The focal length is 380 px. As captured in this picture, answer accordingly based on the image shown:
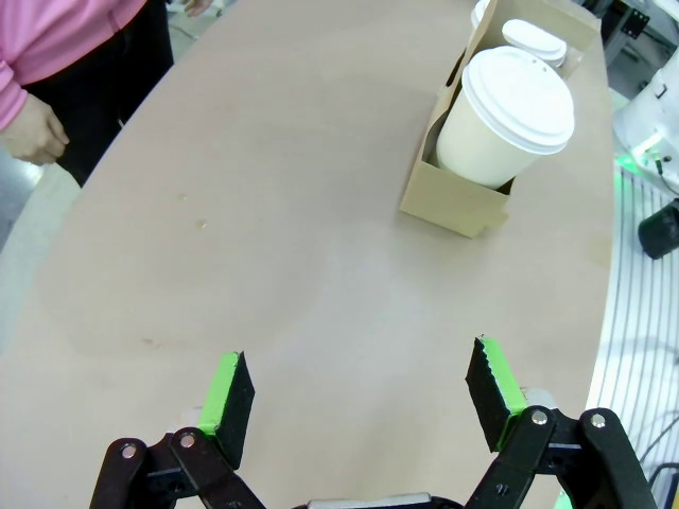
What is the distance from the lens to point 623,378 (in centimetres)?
47.9

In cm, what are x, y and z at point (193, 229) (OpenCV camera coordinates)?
(-14.9, -3.1, 37.3)

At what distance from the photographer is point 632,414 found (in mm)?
455

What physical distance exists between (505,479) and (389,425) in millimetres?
269

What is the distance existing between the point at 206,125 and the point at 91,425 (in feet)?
1.161

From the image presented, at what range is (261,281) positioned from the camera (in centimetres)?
35.9

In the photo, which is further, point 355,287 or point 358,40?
point 358,40

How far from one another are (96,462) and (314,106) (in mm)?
459

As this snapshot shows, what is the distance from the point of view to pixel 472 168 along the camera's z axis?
0.934 ft

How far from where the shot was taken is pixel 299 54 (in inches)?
18.15

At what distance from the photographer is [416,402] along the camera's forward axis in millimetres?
328

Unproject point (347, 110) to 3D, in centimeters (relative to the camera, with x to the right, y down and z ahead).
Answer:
(1.0, -17.6, 43.1)

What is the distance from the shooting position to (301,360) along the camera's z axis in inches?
13.25

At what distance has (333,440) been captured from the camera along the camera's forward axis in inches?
12.34

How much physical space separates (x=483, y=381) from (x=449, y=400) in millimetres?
231

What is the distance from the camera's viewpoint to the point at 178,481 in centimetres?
8.6

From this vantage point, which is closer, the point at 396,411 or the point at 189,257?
the point at 396,411

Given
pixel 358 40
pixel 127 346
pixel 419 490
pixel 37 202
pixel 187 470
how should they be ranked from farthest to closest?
pixel 37 202, pixel 358 40, pixel 127 346, pixel 419 490, pixel 187 470

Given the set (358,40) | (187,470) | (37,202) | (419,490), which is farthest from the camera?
(37,202)

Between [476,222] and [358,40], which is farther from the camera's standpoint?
[358,40]

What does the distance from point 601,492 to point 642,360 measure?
2.055ft

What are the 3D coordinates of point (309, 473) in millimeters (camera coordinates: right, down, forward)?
(-26, 188, 303)

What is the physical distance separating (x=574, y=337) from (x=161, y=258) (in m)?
0.440
